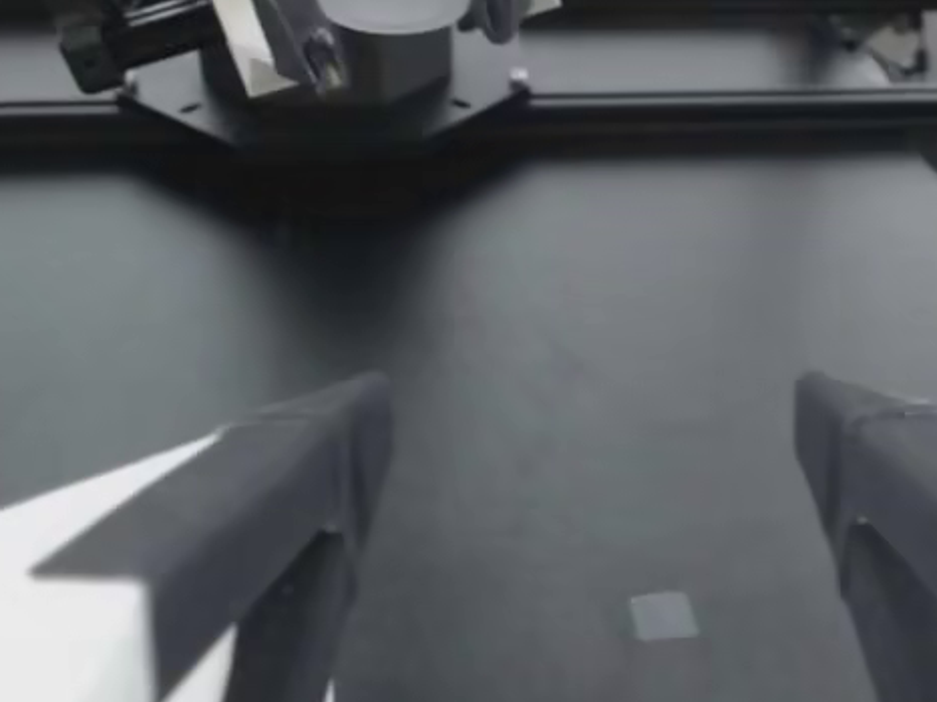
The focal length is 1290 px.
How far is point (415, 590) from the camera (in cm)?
40.3
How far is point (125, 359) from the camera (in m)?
0.489
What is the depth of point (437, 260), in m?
0.559
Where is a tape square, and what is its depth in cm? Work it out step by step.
Position in the image: (664, 616)
Edges: (628, 617), (696, 617)
Apparent span = 696 − 628 = 68 px
Real span ≈ 2.1 cm
Depth = focal length × real span / apparent span = 1290 × 2.1 / 68 = 39.8 cm
